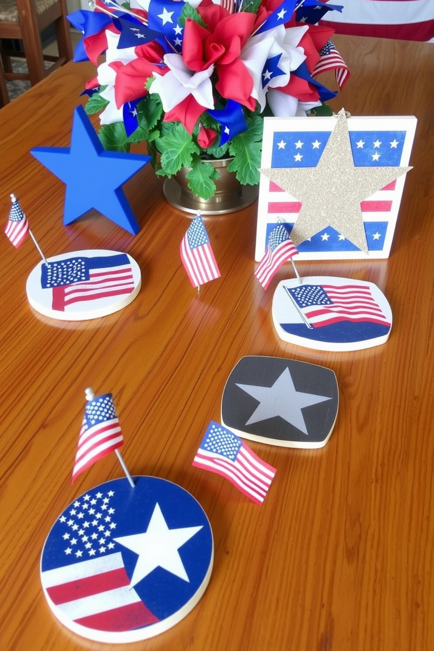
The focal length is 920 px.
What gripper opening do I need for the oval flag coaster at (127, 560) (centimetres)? The oval flag coaster at (127, 560) is approximately 10.4 cm in width.
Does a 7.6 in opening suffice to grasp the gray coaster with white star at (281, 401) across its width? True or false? True
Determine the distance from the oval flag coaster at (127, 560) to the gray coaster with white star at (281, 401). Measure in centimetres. The distance separating the oval flag coaster at (127, 560) and the gray coaster with white star at (281, 401) is roughly 16.8 cm.
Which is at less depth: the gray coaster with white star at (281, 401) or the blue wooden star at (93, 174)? From the camera's viewpoint, the closer of the gray coaster with white star at (281, 401) and the blue wooden star at (93, 174) is the gray coaster with white star.
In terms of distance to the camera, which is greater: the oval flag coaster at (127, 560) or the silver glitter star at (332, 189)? In terms of distance to the camera, between the oval flag coaster at (127, 560) and the silver glitter star at (332, 189) the larger belongs to the silver glitter star.
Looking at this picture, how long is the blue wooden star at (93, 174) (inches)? The actual length of the blue wooden star at (93, 174) is close to 4.6 in.
